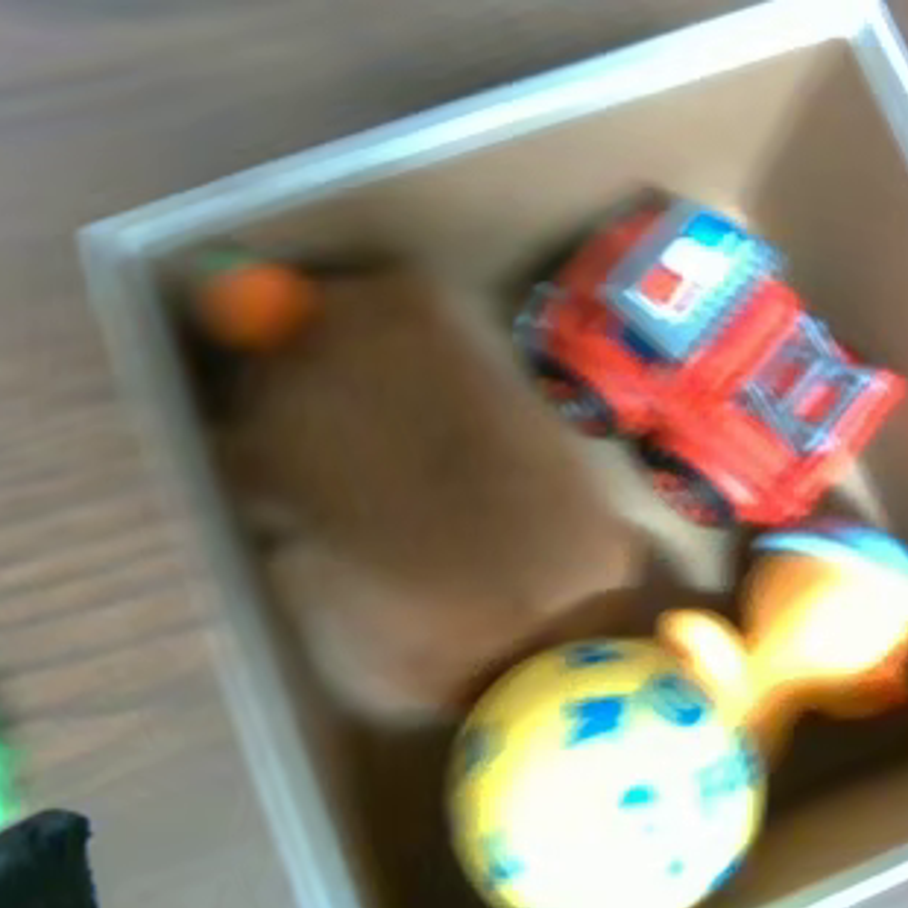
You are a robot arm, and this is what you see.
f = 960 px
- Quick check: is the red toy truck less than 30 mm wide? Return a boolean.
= false
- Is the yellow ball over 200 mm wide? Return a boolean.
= false
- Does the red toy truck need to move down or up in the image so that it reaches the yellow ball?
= down
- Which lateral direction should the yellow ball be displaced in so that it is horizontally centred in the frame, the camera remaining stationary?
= left
